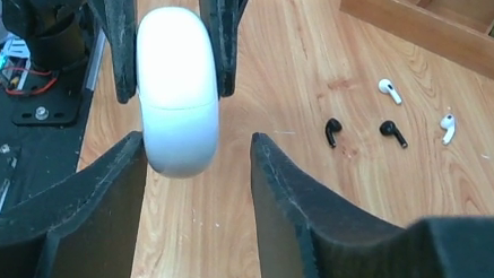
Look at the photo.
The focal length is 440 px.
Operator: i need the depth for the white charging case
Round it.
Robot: 4 inches
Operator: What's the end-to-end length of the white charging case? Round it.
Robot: 2 inches
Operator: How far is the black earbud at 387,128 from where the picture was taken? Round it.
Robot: 18 inches
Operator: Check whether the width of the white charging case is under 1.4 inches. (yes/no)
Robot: Yes
